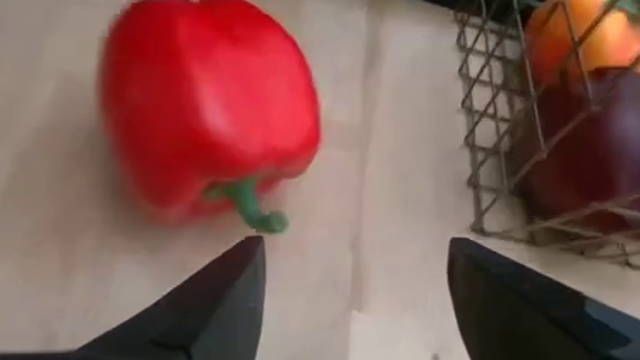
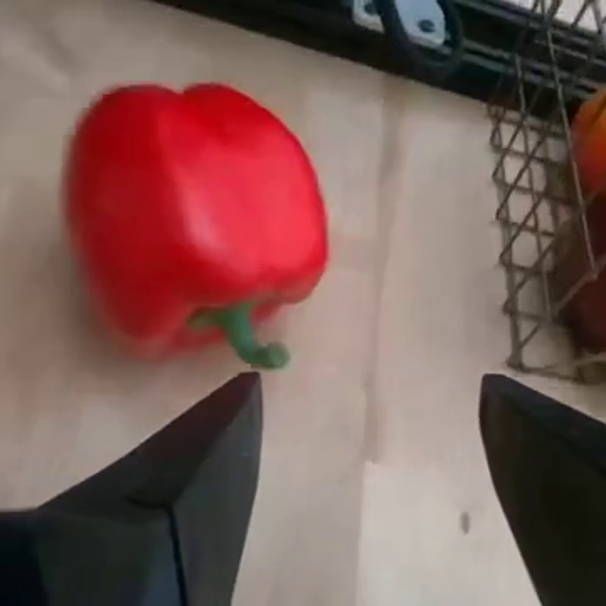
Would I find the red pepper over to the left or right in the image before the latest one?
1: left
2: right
1
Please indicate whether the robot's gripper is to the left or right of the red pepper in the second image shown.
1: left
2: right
2
